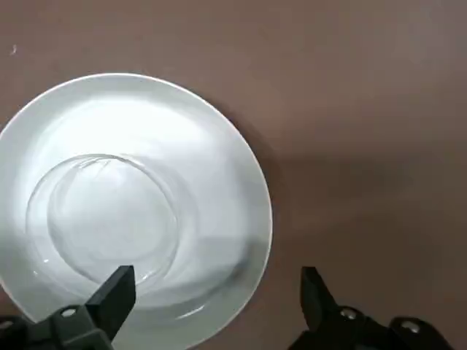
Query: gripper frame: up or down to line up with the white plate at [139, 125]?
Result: up
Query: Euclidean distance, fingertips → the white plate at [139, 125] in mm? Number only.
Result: 104
